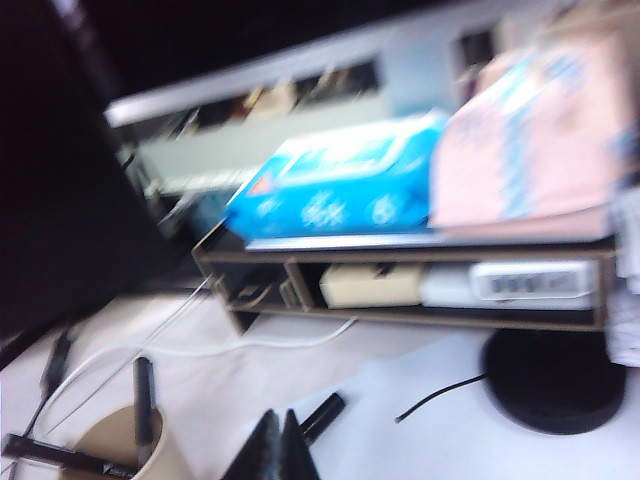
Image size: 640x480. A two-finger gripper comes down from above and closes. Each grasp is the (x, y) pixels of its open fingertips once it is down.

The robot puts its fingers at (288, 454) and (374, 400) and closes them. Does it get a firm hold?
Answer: No

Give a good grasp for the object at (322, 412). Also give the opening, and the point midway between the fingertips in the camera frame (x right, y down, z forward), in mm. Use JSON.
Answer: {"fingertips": [[284, 442], [369, 393]], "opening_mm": 81, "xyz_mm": [2, 148, 379]}

